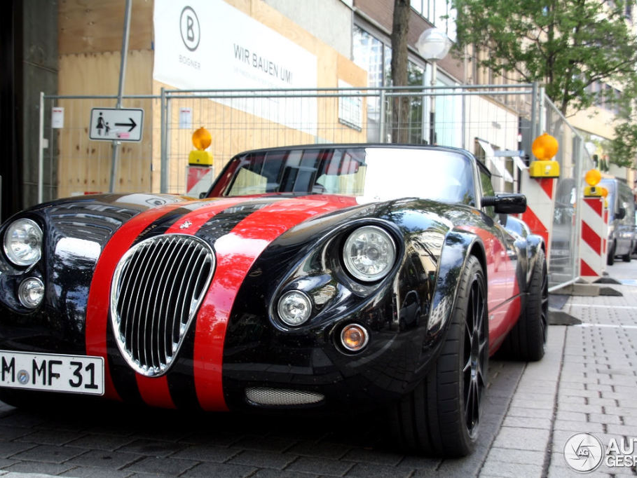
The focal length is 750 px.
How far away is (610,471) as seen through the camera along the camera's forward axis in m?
2.79

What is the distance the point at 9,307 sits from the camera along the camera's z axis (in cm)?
283

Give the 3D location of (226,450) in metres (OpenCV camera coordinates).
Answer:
(-0.35, 0.81, 2.88)

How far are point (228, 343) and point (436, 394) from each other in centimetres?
75

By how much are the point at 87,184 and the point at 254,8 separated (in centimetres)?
493

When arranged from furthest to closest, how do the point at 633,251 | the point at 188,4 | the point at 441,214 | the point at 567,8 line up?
1. the point at 633,251
2. the point at 567,8
3. the point at 188,4
4. the point at 441,214

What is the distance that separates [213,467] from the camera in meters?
2.67

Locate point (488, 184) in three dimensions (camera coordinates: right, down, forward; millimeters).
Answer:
(1090, -348, 4821)

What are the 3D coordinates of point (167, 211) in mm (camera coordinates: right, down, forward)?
(-640, -118, 3179)

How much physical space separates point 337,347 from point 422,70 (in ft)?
74.9

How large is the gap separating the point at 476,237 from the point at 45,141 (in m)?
7.49

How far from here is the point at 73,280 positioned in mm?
2815

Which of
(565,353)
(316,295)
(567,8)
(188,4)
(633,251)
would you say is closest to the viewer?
(316,295)

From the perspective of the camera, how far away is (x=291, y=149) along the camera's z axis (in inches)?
174

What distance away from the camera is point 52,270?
2.87 metres

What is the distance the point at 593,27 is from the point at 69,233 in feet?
74.0

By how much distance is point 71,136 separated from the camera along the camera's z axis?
932 cm

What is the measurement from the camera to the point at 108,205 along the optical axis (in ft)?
10.9

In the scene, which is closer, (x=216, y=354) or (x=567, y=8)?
(x=216, y=354)

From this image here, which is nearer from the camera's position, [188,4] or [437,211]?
[437,211]

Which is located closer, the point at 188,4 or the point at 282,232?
the point at 282,232

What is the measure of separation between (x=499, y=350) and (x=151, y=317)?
10.3 ft

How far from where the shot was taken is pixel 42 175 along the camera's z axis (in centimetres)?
926
